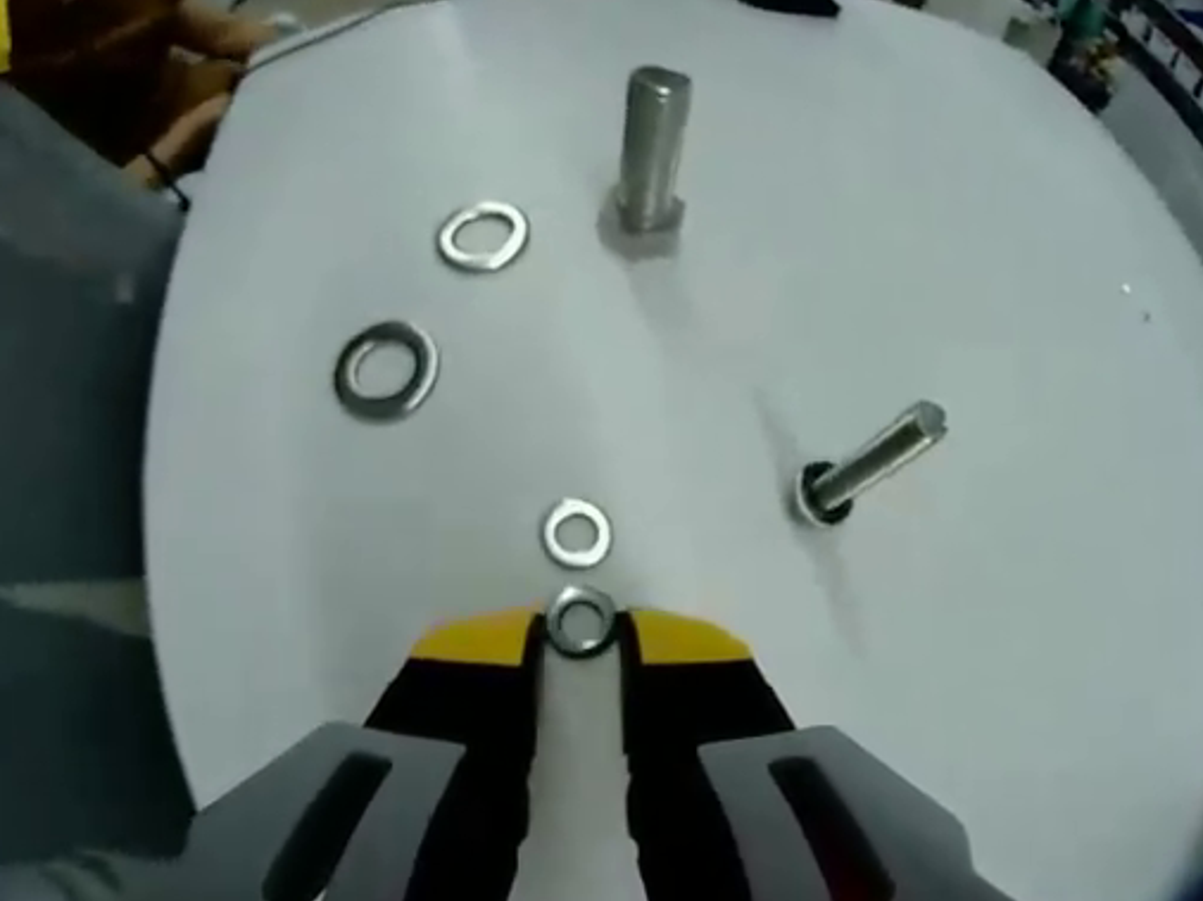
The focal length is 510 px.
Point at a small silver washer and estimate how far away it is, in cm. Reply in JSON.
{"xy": [574, 559], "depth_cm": 12.9}
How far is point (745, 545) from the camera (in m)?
0.130
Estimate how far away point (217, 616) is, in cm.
12.1
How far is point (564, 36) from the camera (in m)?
0.271
